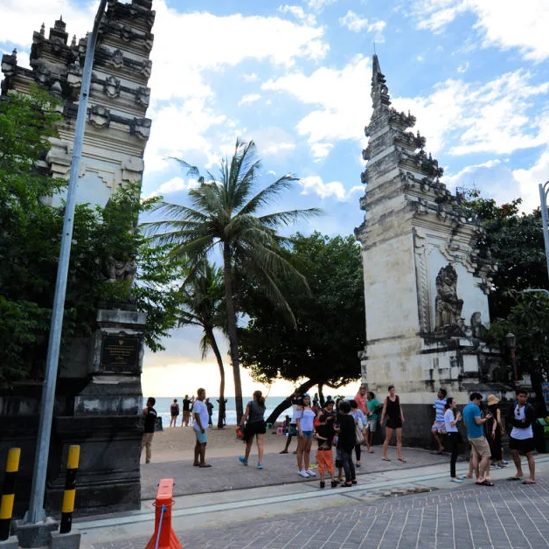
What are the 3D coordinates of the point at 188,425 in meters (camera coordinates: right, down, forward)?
(-5.23, 9.17, 29.67)

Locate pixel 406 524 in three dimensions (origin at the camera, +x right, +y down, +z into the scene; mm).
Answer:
(1872, 3521, 6841)

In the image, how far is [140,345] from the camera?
356 inches

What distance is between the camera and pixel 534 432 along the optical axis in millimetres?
15485

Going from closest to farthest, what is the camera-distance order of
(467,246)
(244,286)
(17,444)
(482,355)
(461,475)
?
1. (17,444)
2. (461,475)
3. (482,355)
4. (467,246)
5. (244,286)

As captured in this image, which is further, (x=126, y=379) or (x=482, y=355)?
(x=482, y=355)

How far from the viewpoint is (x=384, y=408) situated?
13.8 m

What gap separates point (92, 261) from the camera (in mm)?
8558

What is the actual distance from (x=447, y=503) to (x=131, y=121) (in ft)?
33.4

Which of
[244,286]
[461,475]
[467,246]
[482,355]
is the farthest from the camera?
[244,286]

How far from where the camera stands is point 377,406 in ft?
51.6

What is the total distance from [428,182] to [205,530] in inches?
591

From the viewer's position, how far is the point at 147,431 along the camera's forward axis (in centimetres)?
1226

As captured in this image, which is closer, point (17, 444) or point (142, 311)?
point (17, 444)

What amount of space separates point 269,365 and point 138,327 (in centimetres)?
2006

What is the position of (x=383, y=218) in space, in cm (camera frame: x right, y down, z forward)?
(420, -214, 1856)

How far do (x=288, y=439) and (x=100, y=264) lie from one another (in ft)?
28.0

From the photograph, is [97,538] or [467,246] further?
[467,246]

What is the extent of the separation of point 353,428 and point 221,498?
2.94 metres

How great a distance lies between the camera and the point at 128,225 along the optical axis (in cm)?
854

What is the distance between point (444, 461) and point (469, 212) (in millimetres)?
14722

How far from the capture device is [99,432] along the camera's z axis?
321 inches

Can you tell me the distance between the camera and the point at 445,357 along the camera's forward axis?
15351 mm
